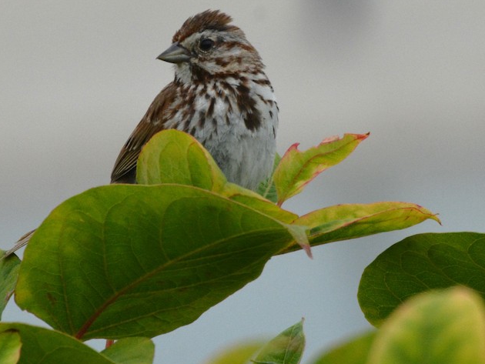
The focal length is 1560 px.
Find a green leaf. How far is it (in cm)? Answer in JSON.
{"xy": [143, 259], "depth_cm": 54.4}
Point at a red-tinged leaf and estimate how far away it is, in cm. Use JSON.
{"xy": [360, 221], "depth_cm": 54.7}
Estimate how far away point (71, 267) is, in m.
0.551
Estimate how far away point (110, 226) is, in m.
0.536
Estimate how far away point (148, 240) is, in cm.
53.7
